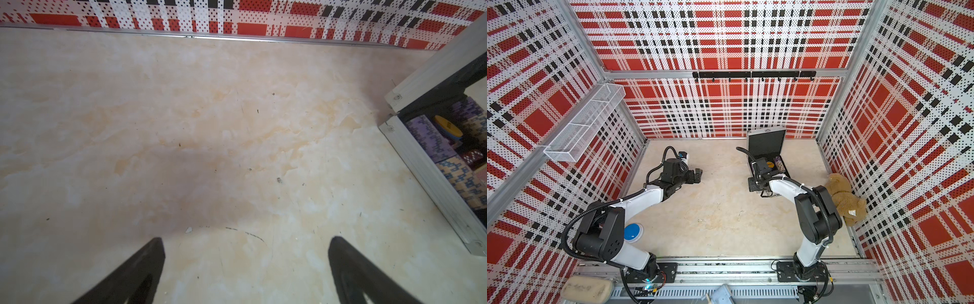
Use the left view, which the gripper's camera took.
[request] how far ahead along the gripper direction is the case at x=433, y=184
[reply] Around 14.3 centimetres
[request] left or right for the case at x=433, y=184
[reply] Right
